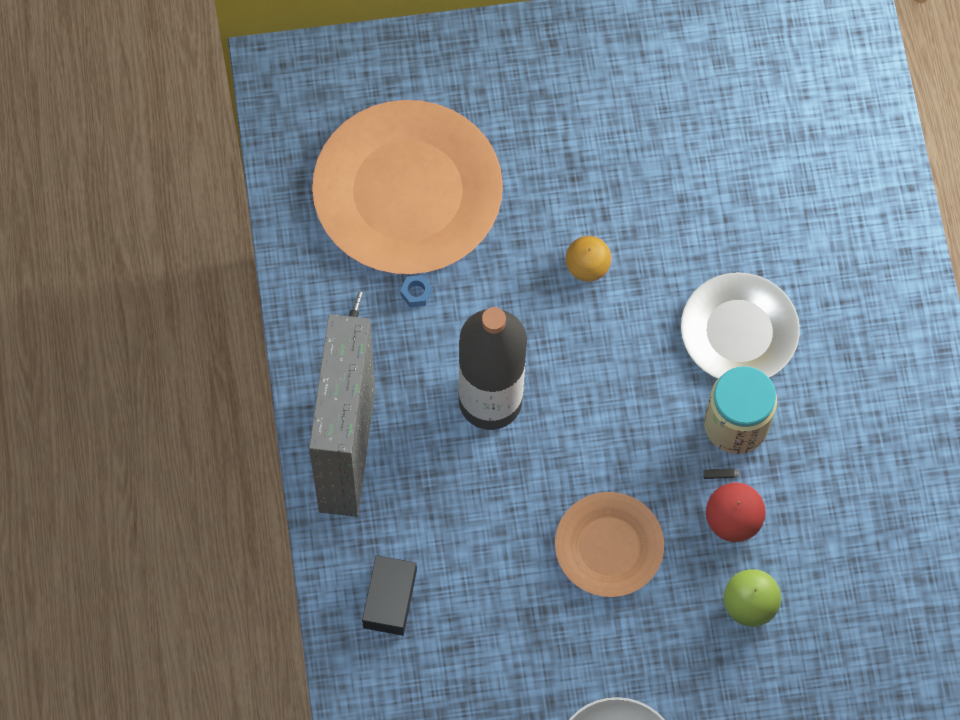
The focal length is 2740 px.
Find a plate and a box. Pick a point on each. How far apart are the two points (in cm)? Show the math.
Plate: at (740, 325), depth ≈ 381.5 cm
Box: at (343, 415), depth ≈ 347.6 cm
Offset across the image ≈ 54.9 cm
Depth offset = 381.5 - 347.6 = 33.9 cm
Distance = √(offset across the image² + depth offset²) = √(54.9² + 33.9²) = 64.5 cm
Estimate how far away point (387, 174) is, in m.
3.889
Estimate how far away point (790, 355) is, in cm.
378.7
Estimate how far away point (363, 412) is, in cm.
359.5
